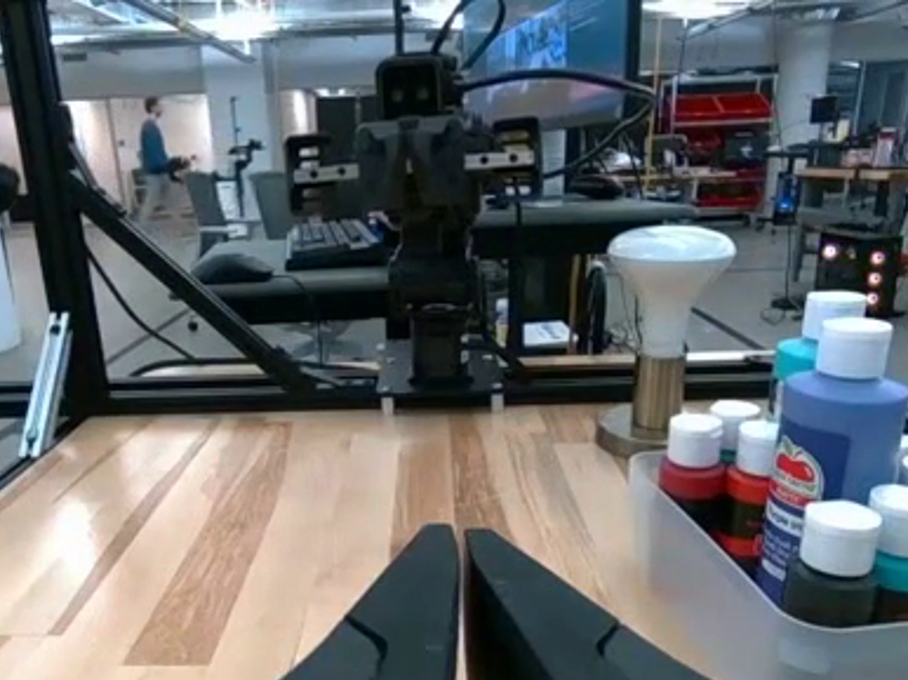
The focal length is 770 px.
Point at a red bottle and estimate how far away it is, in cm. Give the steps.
Pixel: (695, 471)
Opposite edges: (662, 469), (725, 474)
Size in the image = sqrt((725 - 662)**2 + (474 - 469)**2) = 63 px
True size ~ 3.2 cm
Distance from the camera = focal length * true size / size in the image = 770 * 3.2 / 63 = 39.1 cm
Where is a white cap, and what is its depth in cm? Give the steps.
Pixel: (840, 532)
Opposite edges: (834, 575), (845, 503)
Size in the image = sqrt((845 - 834)**2 + (575 - 503)**2) = 73 px
True size ~ 2.9 cm
Distance from the camera = focal length * true size / size in the image = 770 * 2.9 / 73 = 30.6 cm
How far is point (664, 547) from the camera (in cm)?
42.2
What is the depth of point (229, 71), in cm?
423.1
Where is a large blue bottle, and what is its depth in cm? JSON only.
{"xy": [845, 403], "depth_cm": 32.5}
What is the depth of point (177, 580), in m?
0.470
